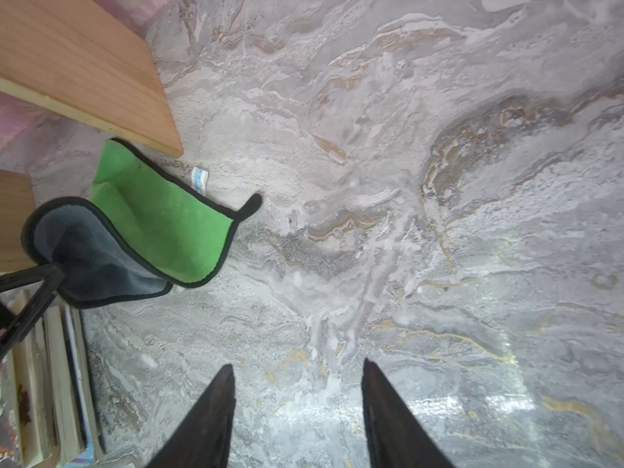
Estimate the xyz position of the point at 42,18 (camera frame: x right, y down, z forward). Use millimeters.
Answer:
(-277, -206, 246)

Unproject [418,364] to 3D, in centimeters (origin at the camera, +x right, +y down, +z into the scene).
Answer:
(9.8, 11.3, 25.2)

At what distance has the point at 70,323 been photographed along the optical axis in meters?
0.408

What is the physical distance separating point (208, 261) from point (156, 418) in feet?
0.721

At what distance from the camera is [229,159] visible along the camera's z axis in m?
0.342

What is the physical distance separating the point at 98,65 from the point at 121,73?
34mm

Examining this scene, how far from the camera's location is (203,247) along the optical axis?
345mm

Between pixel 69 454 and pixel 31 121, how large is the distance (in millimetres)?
590

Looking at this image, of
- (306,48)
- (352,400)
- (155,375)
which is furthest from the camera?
(155,375)

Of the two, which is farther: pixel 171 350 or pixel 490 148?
pixel 171 350

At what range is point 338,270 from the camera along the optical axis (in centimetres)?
28.4

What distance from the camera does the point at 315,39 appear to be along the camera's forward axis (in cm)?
31.3

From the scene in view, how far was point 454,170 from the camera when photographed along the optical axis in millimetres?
253

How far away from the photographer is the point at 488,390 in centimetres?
23.4

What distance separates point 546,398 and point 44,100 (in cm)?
49.2

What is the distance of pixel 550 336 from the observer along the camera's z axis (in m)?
0.224

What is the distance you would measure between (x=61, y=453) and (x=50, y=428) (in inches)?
1.44

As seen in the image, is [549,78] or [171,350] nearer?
[549,78]

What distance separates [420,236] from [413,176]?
0.179 ft

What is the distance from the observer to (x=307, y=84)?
12.30 inches

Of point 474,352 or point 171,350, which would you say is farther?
point 171,350

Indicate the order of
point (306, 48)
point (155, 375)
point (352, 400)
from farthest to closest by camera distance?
point (155, 375) > point (306, 48) > point (352, 400)

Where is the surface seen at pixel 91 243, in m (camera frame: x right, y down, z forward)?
(-0.248, 0.009, 0.276)
